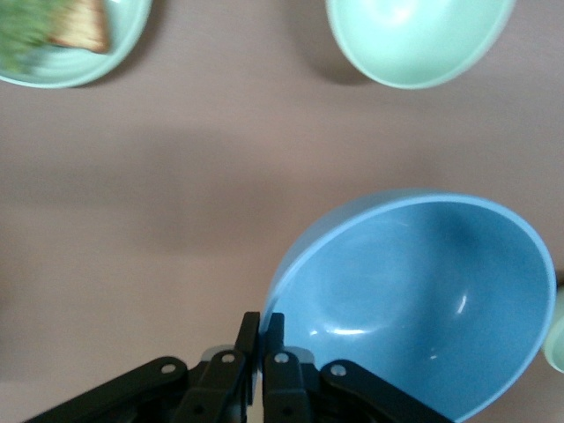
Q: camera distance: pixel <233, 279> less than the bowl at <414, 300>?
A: Nope.
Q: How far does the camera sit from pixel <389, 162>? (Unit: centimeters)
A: 35.4
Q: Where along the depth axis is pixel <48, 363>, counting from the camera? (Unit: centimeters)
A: 45.1
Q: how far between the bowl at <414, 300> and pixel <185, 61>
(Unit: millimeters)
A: 270
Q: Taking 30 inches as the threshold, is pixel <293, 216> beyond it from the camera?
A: Nope.
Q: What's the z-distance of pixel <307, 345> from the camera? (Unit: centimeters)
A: 18.9
